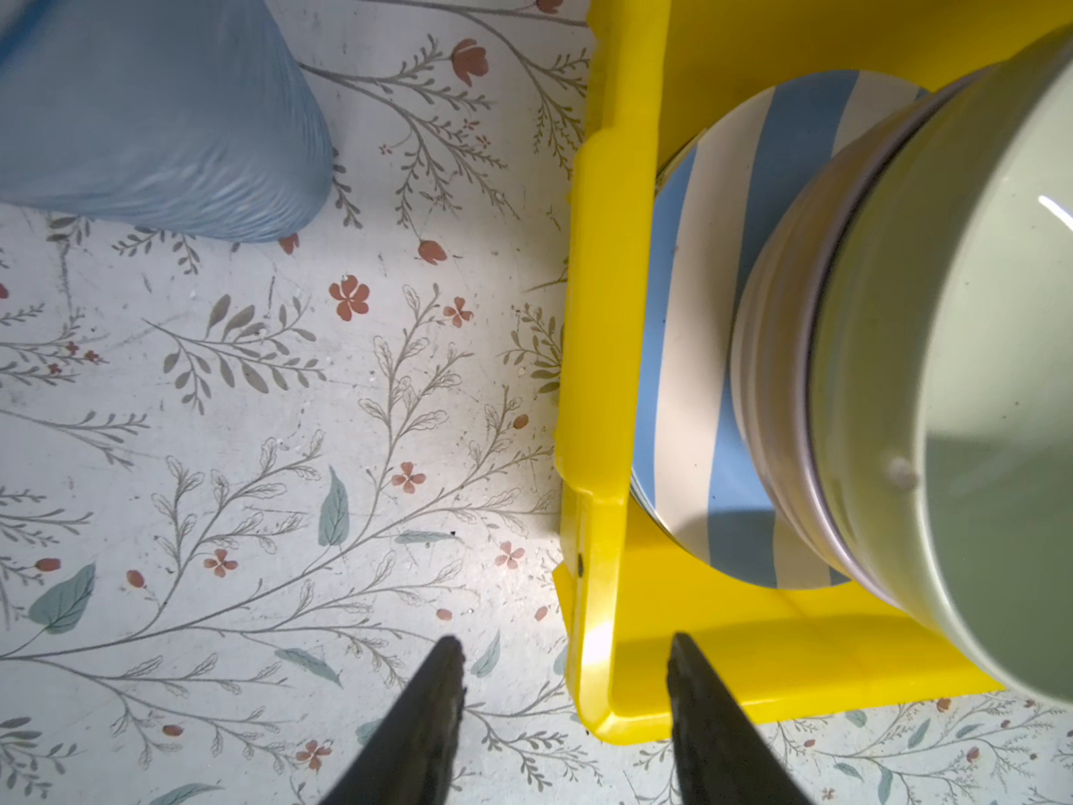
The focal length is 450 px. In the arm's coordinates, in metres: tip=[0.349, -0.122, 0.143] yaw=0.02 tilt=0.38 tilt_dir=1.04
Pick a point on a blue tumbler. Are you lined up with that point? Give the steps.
Blue tumbler: at (142, 113)
Going straight down, the gripper lands at: (500, 475)
Error right in the picture ≈ -0.070 m
Error up in the picture ≈ 0.098 m
Picture right, in the arm's axes = (cos(yaw), sin(yaw)) = (cos(0.02), sin(0.02)) = (1.000, 0.020)
Picture up, in the arm's axes = (-sin(yaw), cos(yaw)) = (-0.020, 1.000)
Move = error right × picture right + error up × picture up = -0.070 × (1.000, 0.020) + 0.098 × (-0.020, 1.000) = (-0.072, 0.097) m
Goal = tip + move = (0.349, -0.122) + (-0.072, 0.097) = (0.277, -0.025) m
Length of the move = √((-0.072)² + 0.097²) = 0.121 m
Lined up (within 0.02 m)? 0.121 ≥ 0.02, so no
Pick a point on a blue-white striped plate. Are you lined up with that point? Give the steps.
Blue-white striped plate: at (737, 180)
Going straight down, the gripper lands at: (500, 475)
Error right in the picture ≈ 0.088 m
Error up in the picture ≈ 0.118 m
Picture right, in the arm's axes = (cos(yaw), sin(yaw)) = (cos(0.02), sin(0.02)) = (1.000, 0.020)
Picture up, in the arm's axes = (-sin(yaw), cos(yaw)) = (-0.020, 1.000)
Move = error right × picture right + error up × picture up = 0.088 × (1.000, 0.020) + 0.118 × (-0.020, 1.000) = (0.086, 0.120) m
Goal = tip + move = (0.349, -0.122) + (0.086, 0.120) = (0.435, -0.002) m
Length of the move = √(0.086² + 0.120²) = 0.148 m
Lined up (within 0.02 m)? 0.148 ≥ 0.02, so no
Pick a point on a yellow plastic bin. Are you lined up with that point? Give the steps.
Yellow plastic bin: at (817, 652)
Going straight down, the gripper lands at: (500, 475)
Error right in the picture ≈ 0.110 m
Error up in the picture ≈ -0.046 m
Picture right, in the arm's axes = (cos(yaw), sin(yaw)) = (cos(0.02), sin(0.02)) = (1.000, 0.020)
Picture up, in the arm's axes = (-sin(yaw), cos(yaw)) = (-0.020, 1.000)
Move = error right × picture right + error up × picture up = 0.110 × (1.000, 0.020) + (-0.046) × (-0.020, 1.000) = (0.111, -0.044) m
Goal = tip + move = (0.349, -0.122) + (0.111, -0.044) = (0.460, -0.166) m
Length of the move = √(0.111² + (-0.044)²) = 0.119 m
Lined up (within 0.02 m)? 0.119 ≥ 0.02, so no
